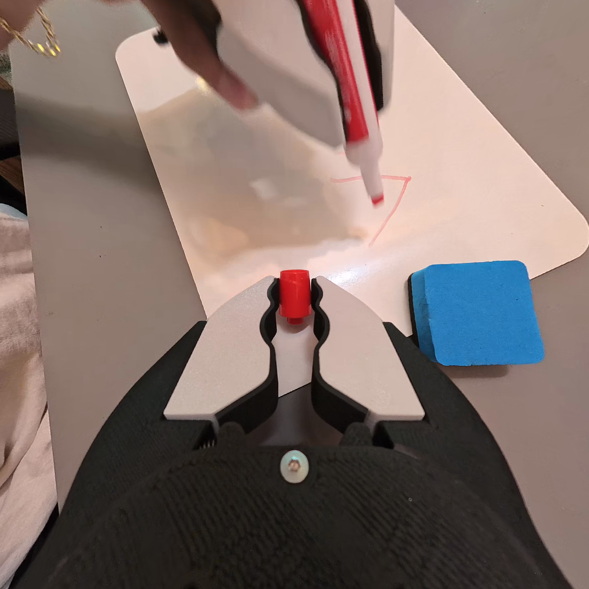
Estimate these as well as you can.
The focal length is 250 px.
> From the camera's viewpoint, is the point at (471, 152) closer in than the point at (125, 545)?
no
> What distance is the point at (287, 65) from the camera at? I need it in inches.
about 3.3 inches
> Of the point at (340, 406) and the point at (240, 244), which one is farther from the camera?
the point at (240, 244)
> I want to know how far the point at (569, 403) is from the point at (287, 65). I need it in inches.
about 7.8 inches
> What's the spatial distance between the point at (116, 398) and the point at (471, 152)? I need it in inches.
about 10.7 inches
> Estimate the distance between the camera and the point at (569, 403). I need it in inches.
about 4.9 inches
